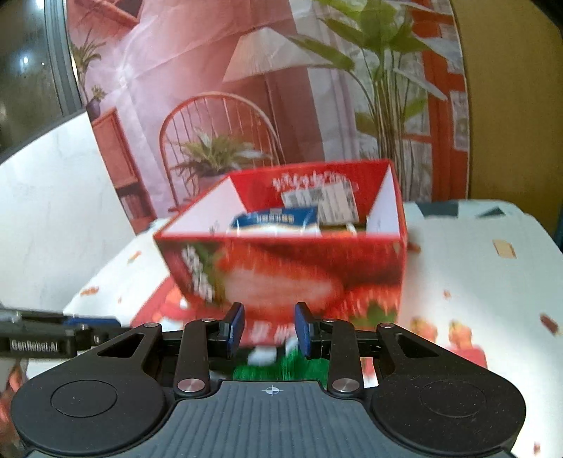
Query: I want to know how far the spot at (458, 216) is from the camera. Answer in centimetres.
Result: 42.4 centimetres from the camera.
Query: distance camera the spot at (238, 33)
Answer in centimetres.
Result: Roughly 49.9 centimetres.
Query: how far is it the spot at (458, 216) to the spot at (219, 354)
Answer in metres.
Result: 0.523 metres
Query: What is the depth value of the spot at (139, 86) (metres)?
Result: I'd estimate 0.657 metres.
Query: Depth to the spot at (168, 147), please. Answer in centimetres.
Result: It's 76.6 centimetres away.
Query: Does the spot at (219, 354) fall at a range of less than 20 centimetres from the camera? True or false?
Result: true
